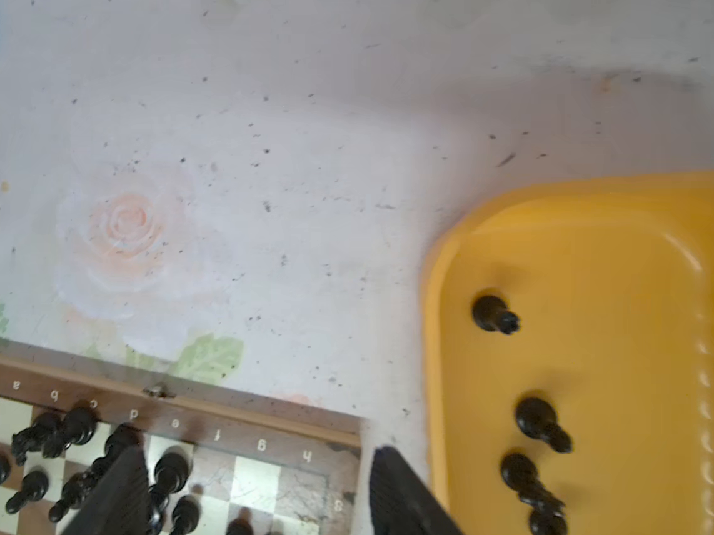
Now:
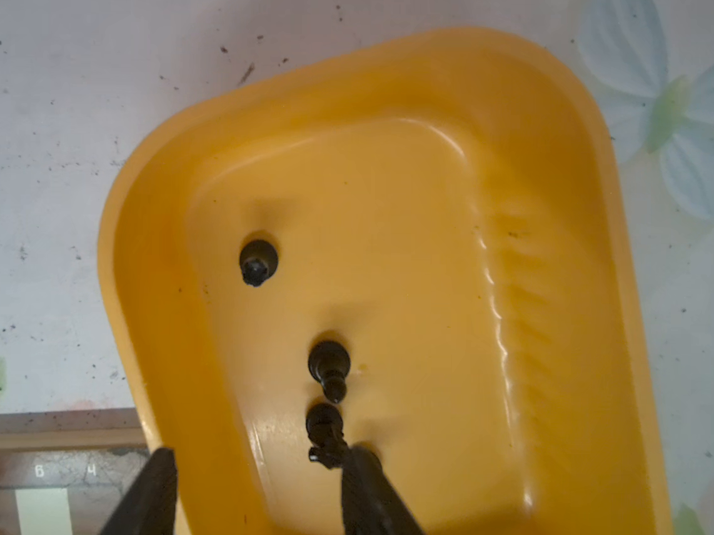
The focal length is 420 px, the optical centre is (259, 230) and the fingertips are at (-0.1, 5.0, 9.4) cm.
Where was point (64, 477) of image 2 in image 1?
[282, 456]
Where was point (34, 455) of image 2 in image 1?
[261, 431]
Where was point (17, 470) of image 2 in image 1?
[242, 440]
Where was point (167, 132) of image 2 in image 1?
[507, 200]
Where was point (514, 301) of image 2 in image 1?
out of view
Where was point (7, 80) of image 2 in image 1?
[309, 125]
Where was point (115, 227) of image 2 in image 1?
[450, 261]
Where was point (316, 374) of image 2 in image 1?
[524, 425]
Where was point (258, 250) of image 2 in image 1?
[501, 305]
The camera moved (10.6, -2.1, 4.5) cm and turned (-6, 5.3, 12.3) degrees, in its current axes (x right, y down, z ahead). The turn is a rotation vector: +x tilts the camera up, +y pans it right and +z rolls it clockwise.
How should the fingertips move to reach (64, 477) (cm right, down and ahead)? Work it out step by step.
Match in image 1: (282, 456)
Lens distortion: small
Corrected for the turn = (282, 456) rotated by (6, -5.3, -12.3) degrees = (284, 396)
Disparity in x = 284 - 64 = 220 px
Pixels from centre = 284 - 259 = 25 px
Depth = (focal length * move right - pixels from centre * move ahead) / disparity = (420 * 10.6 - 25 * 4.5) / 220 = (4452 - 112.5) / 220 = 4339.5 / 220 = 19.7 cm
Right of the camera: about -9.1 cm
Down from the camera: about 10.8 cm
Offset = (right, down, depth) - fingertips = (-9.1, 10.8, 19.7) - (-0.1, 5.0, 9.4) = (-9.0, 5.8, 10.3) cm
If I closed now, would that point be between the fingertips? no
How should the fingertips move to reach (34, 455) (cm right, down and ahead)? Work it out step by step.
Match in image 1: (261, 431)
Lens distortion: small
Corrected for the turn = (261, 431) rotated by (6, -5.3, -12.3) degrees = (260, 379)
Disparity in x = 260 - 34 = 226 px
Pixels from centre = 260 - 259 = 1 px
Depth = (focal length * move right - pixels from centre * move ahead) / disparity = (420 * 10.6 - 1 * 4.5) / 226 = (4452 - 4.5) / 226 = 4447.5 / 226 = 19.7 cm
Right of the camera: about -10.6 cm
Down from the camera: about 9.8 cm
Offset = (right, down, depth) - fingertips = (-10.6, 9.8, 19.7) - (-0.1, 5.0, 9.4) = (-10.5, 4.8, 10.3) cm
If I closed now, would that point be between the fingertips? no
